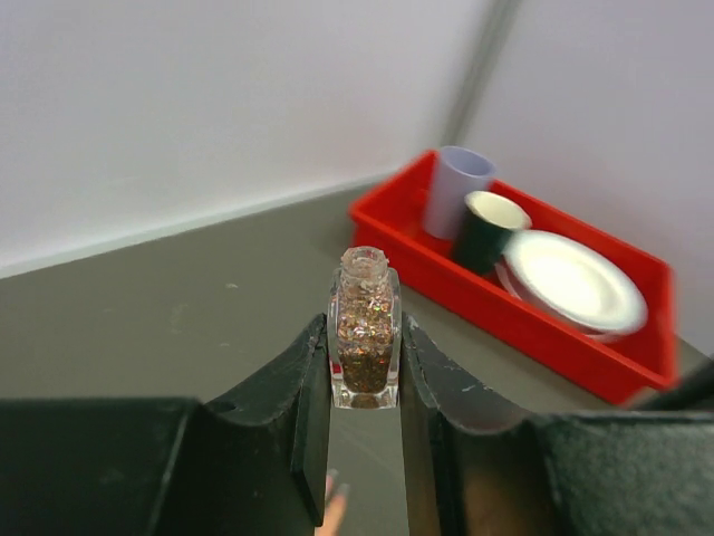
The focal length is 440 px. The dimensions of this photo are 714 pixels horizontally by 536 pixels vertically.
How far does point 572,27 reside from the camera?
27.42 inches

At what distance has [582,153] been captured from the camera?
746 mm

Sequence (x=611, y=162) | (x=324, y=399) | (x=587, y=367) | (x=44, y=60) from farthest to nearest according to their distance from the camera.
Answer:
(x=611, y=162)
(x=587, y=367)
(x=44, y=60)
(x=324, y=399)

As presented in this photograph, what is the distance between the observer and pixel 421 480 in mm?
75

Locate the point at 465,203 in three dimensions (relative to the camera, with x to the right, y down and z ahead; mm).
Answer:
(153, -96, 649)

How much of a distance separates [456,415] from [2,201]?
0.565 meters

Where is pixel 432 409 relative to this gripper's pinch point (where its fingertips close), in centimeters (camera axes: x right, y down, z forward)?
(1.1, 0.5, -7.6)

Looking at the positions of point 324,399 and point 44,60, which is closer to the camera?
point 324,399

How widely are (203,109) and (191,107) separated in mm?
16

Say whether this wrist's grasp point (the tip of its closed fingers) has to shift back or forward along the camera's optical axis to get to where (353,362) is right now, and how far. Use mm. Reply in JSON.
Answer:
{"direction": "back", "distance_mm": 30}

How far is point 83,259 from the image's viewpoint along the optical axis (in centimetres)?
51.5

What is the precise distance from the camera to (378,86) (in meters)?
0.715

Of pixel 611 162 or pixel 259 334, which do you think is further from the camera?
pixel 611 162

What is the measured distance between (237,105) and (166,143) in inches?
4.03

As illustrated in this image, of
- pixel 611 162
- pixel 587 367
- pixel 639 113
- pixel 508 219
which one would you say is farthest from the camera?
pixel 611 162

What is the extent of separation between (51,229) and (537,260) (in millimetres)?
653

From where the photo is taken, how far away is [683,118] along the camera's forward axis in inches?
24.70

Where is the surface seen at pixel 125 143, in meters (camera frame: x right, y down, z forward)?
(-0.277, -0.146, 0.505)

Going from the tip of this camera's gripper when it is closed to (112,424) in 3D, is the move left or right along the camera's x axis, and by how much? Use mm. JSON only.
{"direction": "left", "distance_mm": 20}

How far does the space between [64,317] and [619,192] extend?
0.808m

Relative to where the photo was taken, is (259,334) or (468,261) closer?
(259,334)

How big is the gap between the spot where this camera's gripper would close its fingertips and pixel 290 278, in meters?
0.434

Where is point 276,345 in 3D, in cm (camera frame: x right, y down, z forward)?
(-9.7, 8.6, 48.8)

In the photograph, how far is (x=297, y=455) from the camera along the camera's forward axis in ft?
0.249

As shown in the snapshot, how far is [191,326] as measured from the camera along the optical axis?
480 mm

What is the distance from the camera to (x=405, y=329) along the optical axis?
12.9 cm

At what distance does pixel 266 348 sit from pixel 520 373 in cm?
31.1
